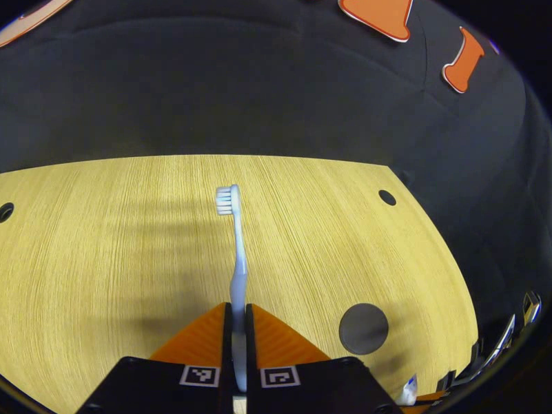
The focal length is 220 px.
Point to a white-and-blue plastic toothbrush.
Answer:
(236, 250)

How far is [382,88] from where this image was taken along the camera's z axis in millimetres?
351

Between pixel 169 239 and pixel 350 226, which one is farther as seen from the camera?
pixel 350 226

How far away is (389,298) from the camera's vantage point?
323 millimetres

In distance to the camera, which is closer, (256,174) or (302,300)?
(302,300)

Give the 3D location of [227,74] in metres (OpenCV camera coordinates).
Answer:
(-0.065, -0.233, 0.273)

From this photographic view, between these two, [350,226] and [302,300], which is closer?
[302,300]

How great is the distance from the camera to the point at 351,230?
402 millimetres

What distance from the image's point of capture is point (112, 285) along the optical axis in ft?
0.670

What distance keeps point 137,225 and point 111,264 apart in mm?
80

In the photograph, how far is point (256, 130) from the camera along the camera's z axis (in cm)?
39.4

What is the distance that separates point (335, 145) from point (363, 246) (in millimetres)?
263

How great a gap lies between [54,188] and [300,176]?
0.512 m

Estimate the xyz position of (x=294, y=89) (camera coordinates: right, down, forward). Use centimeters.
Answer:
(4.1, -23.0, 32.8)

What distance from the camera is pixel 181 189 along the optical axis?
34.3cm

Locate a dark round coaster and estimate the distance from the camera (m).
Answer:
(363, 328), 0.271 m

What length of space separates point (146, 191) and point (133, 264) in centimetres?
14.6

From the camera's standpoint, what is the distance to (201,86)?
0.280 meters

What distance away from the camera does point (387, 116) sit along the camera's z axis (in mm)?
426
